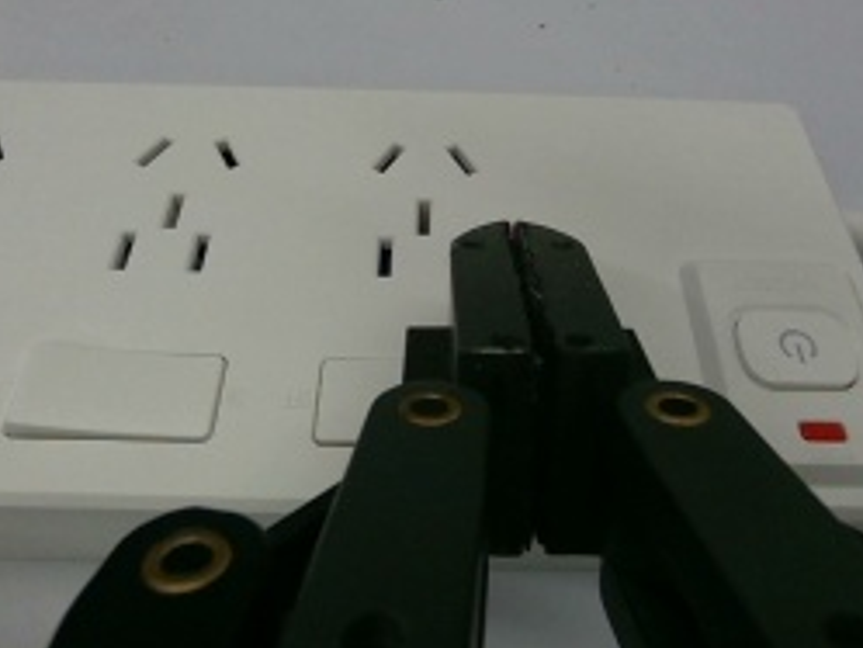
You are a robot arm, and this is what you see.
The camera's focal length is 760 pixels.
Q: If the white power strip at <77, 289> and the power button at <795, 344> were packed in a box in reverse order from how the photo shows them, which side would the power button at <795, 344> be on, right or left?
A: left
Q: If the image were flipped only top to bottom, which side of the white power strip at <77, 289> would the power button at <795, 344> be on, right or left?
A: right
